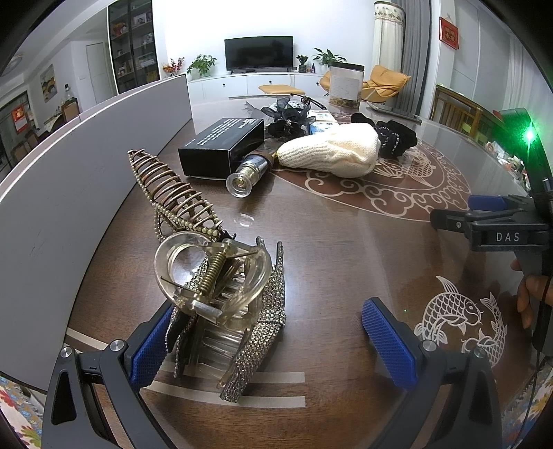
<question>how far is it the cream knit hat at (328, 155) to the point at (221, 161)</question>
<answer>Approx. 95 mm.</answer>
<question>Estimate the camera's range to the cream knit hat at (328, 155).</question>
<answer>Approx. 174 mm.</answer>
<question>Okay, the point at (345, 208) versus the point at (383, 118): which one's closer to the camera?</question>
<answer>The point at (345, 208).</answer>
